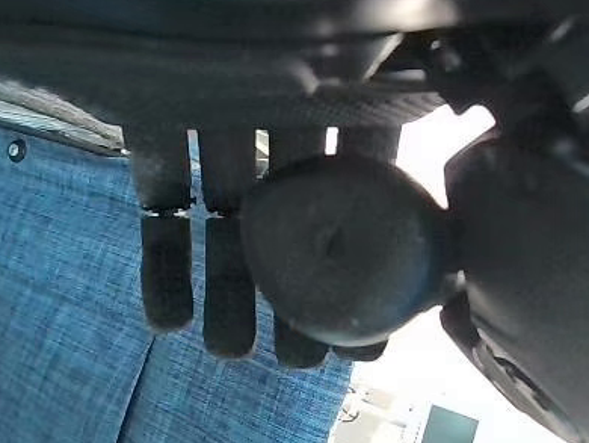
How far into the scene is the spot at pixel (222, 74), counting from the camera in cm? Number only.
6.2
Using depth, how far is the spot at pixel (544, 280) from the spot at pixel (574, 115) in cm? Number only.
2.2
How far away from the viewer does the spot at pixel (399, 250) sit in cm? Number only.
7.9
